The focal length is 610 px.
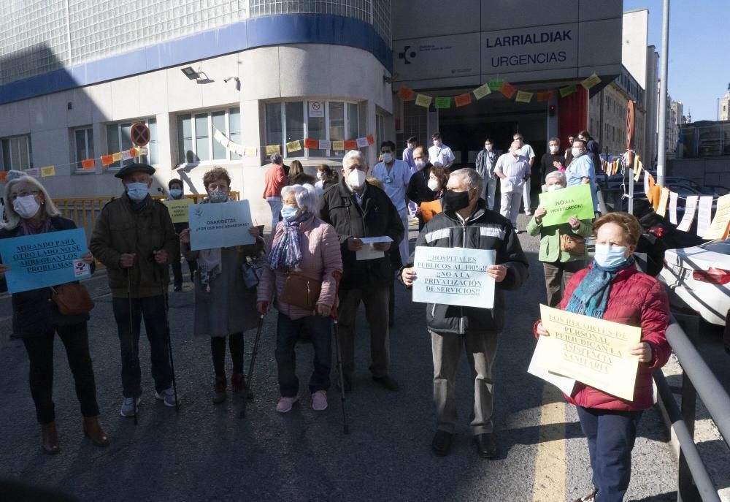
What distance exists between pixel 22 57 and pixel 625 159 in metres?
21.3

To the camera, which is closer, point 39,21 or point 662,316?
point 662,316

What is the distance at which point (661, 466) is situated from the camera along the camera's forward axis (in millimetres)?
3877

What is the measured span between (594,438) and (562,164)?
10.7 m

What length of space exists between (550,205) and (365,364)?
7.86 feet

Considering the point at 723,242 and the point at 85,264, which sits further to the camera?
the point at 723,242

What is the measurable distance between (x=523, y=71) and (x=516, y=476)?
18.4 metres

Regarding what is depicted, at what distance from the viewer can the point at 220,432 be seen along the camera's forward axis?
4.57 m

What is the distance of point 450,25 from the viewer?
67.7 feet

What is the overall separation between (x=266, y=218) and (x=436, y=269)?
13009 millimetres

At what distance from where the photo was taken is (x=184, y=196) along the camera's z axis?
11.7m

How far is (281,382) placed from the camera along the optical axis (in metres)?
4.87

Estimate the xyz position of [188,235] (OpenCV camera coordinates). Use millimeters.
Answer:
(-1445, -126, 5016)

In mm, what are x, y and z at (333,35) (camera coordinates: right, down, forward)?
(-825, -5729, 16281)

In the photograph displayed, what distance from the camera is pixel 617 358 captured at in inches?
118

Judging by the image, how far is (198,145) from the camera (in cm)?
1812

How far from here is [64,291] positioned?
4285 mm

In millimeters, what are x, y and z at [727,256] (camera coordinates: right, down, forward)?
(3944, 56, 6660)

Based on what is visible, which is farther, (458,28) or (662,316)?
(458,28)

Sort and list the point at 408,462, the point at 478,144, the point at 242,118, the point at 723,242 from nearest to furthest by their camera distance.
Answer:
the point at 408,462 → the point at 723,242 → the point at 242,118 → the point at 478,144

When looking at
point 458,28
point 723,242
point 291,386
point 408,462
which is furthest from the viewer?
point 458,28

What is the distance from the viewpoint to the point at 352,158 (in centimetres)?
527

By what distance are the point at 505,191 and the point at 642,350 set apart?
9.64m
